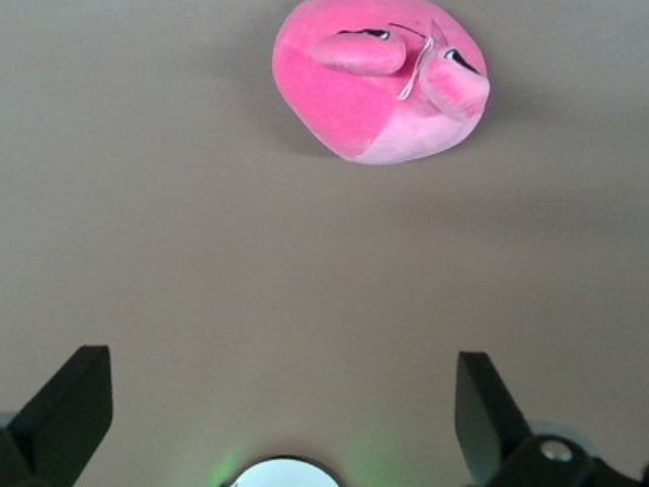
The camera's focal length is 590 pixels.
> If the gripper moves 32 centimeters in the direction it points, is it still short of the pink toy seen at column 378, row 70, or not? (yes/no)
No.
> Is the pink toy seen at column 378, row 70 left or right of the gripper, and by how much? A rough figure will do. Answer in a sentence.
That's 5 centimeters to the right.
